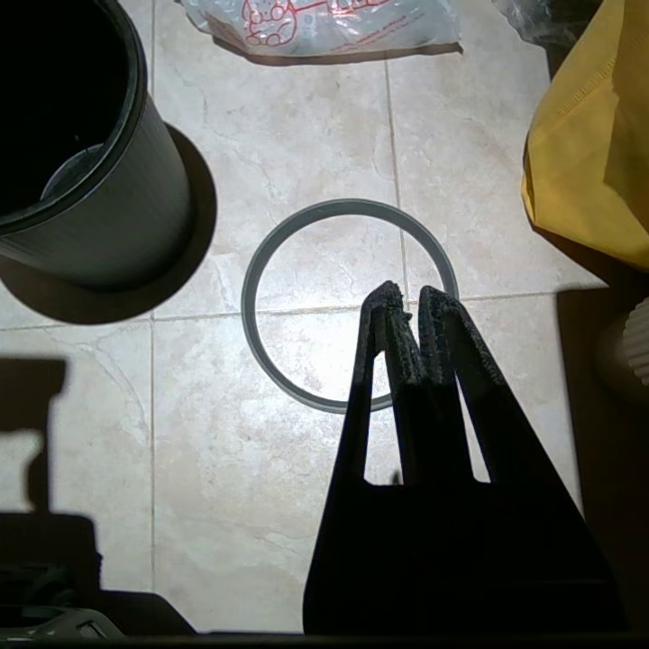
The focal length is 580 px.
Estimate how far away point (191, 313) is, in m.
0.689
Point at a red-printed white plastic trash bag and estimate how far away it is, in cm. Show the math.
Position in the image: (274, 28)
Edge pixels: (197, 28), (458, 28)
Size in pixels = 458 − 197 = 261 px
Real size ≈ 33.4 cm
Distance = focal length × real size / size in pixels = 580 × 33.4 / 261 = 74.2 cm
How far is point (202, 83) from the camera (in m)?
0.740
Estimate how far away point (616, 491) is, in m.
0.657
